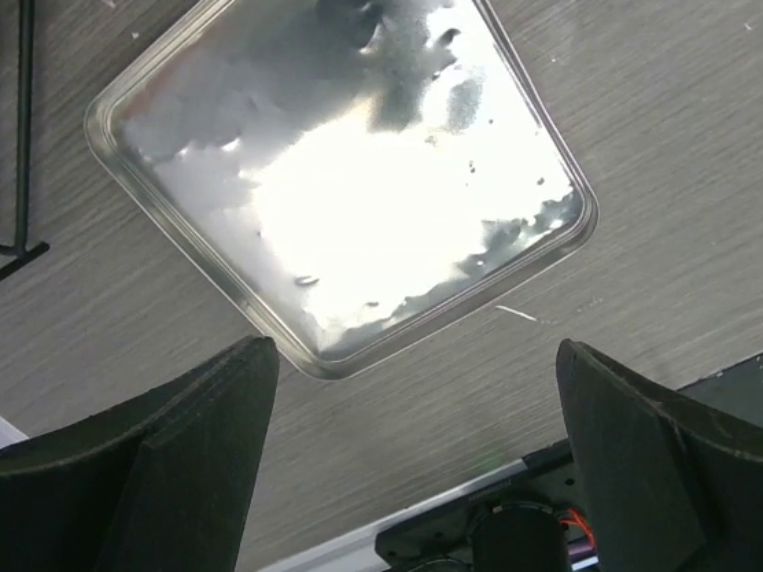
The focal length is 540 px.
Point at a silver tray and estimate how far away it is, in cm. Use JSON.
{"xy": [336, 135], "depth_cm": 25.2}
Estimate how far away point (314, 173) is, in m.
0.26
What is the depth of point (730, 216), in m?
0.27
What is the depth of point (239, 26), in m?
0.23
